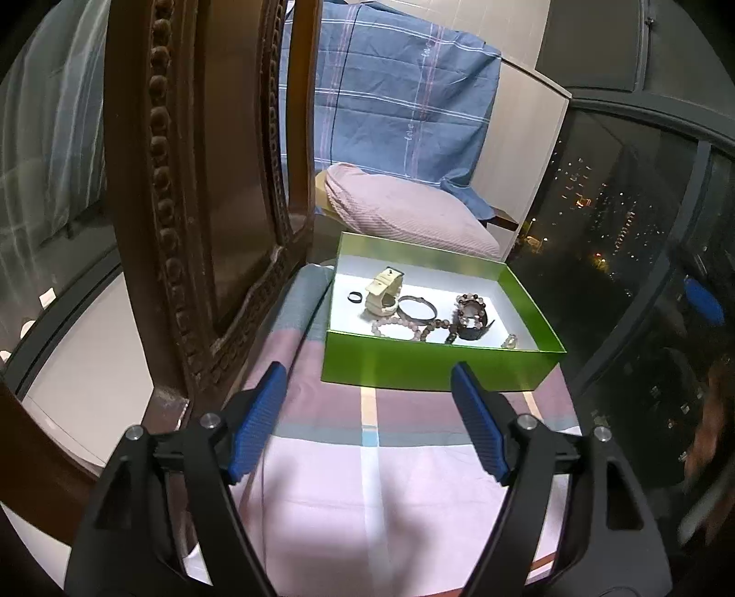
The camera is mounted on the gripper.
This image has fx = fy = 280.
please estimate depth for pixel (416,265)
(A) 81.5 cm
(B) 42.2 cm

(B) 42.2 cm

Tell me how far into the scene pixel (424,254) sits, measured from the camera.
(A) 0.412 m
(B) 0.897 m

(A) 0.412 m

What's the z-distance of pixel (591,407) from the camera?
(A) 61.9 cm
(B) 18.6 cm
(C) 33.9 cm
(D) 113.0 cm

(A) 61.9 cm

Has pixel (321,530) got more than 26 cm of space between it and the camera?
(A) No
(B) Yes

(A) No

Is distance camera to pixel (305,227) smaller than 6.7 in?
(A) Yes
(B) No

(B) No

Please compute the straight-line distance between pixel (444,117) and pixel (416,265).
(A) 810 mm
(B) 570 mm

(A) 810 mm

